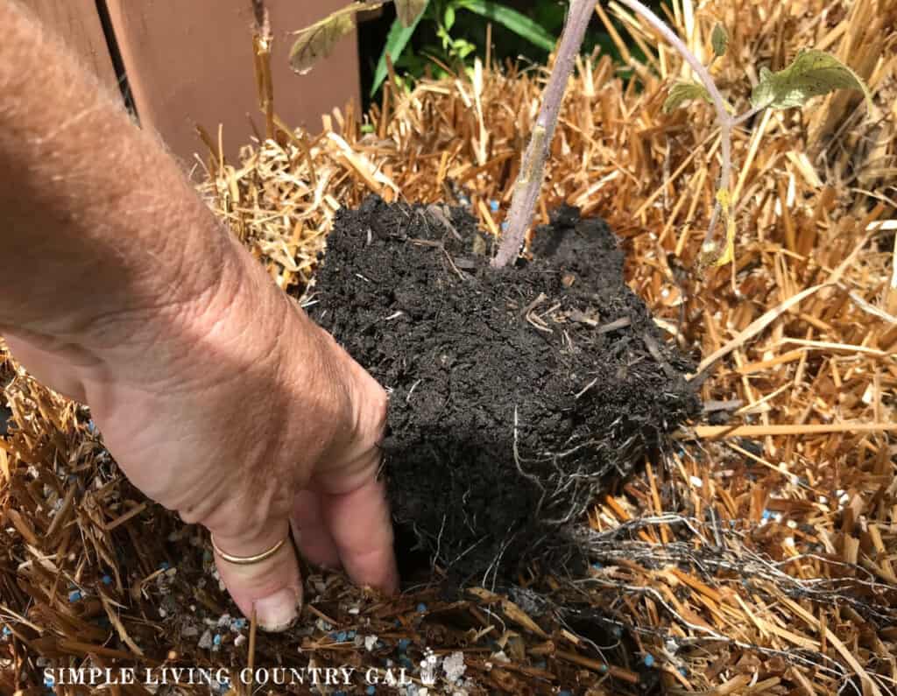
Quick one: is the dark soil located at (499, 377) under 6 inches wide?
Yep
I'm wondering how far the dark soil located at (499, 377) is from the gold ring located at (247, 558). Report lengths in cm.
10.4 centimetres
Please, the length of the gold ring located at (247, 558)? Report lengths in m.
0.021 metres
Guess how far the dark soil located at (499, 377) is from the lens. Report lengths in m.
0.330 metres
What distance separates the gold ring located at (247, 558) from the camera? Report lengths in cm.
32.1 centimetres
